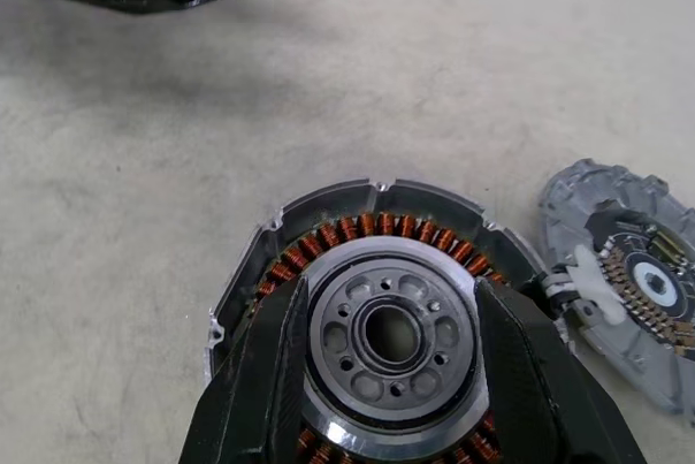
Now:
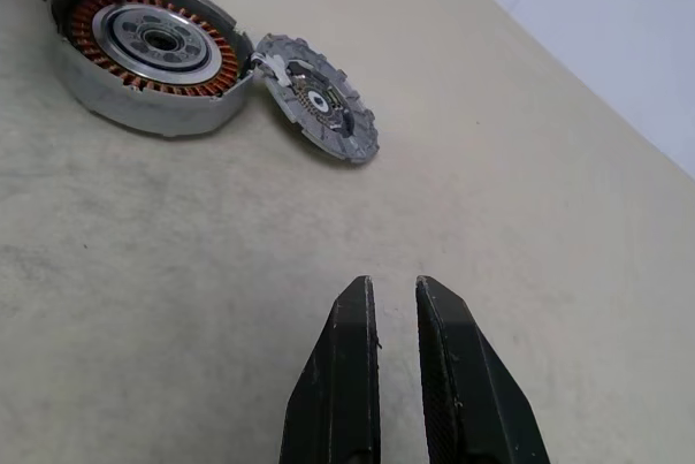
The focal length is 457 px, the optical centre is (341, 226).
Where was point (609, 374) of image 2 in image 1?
out of view
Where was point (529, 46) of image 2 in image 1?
out of view
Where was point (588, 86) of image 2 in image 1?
out of view
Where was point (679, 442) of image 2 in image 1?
out of view
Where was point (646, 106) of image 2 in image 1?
out of view
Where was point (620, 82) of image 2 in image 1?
out of view
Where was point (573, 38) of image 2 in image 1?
out of view
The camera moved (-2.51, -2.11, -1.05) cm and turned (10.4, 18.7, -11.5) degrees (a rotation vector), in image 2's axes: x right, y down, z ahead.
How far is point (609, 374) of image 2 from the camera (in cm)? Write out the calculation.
Same point in image 1: out of view, so can't triangulate
Depth by eye ≈ 24.0 cm
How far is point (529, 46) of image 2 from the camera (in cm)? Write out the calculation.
Same point in image 1: out of view, so can't triangulate
Depth by eye ≈ 56.8 cm
